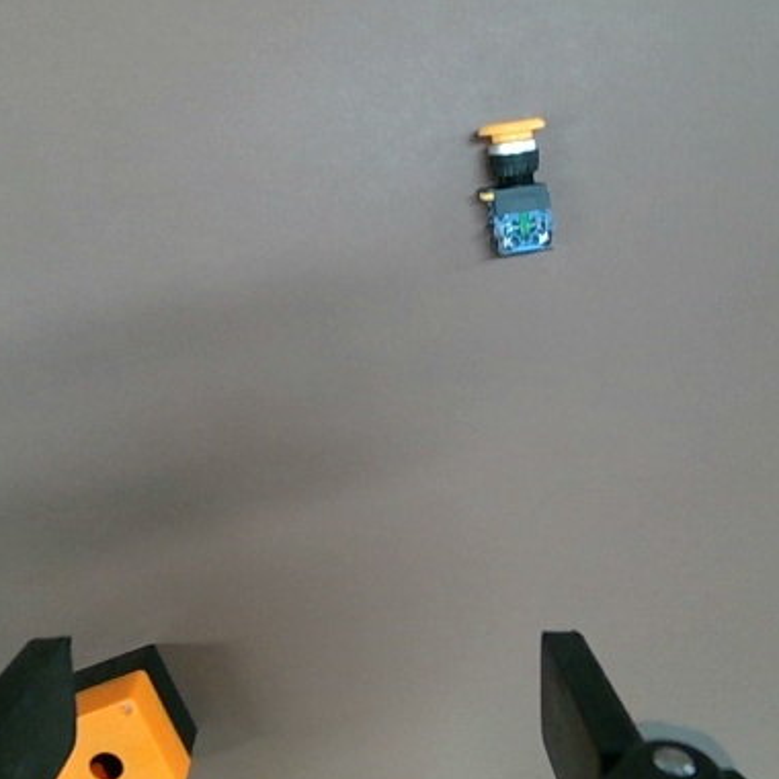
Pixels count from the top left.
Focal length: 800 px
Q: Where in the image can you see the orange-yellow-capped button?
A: (x=519, y=193)
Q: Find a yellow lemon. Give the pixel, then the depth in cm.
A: I can't see the yellow lemon here.
